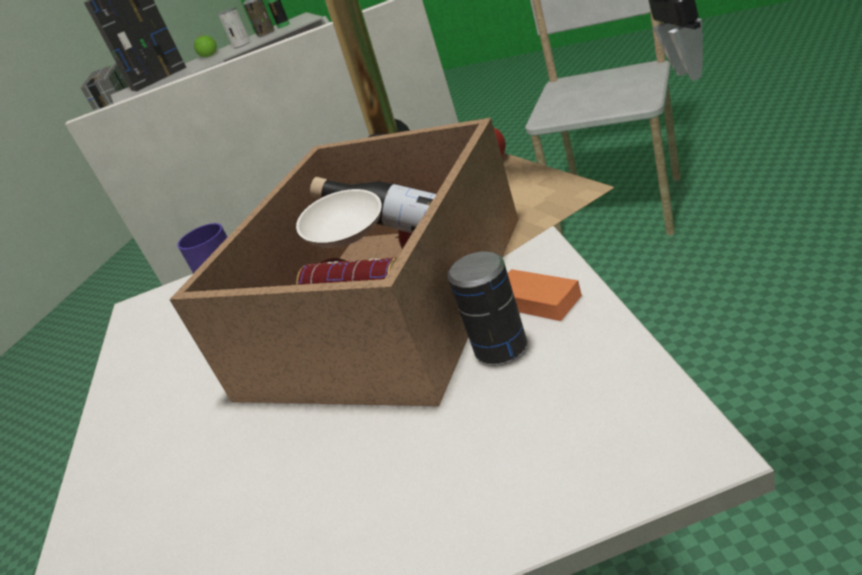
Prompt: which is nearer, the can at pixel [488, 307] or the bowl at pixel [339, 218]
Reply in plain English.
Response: Closer: the can

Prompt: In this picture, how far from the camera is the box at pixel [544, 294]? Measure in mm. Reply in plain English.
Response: It's 900 mm away.

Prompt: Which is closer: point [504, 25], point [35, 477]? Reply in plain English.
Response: I'd say point [35, 477].

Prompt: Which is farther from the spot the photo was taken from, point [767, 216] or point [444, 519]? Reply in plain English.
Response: Point [767, 216] is farther.

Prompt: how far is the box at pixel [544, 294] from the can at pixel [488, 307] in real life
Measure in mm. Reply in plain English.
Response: ~121 mm

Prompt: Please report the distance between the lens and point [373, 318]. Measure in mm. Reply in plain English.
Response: 775 mm, roughly.

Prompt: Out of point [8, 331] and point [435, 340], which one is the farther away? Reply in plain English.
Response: Farther: point [8, 331]

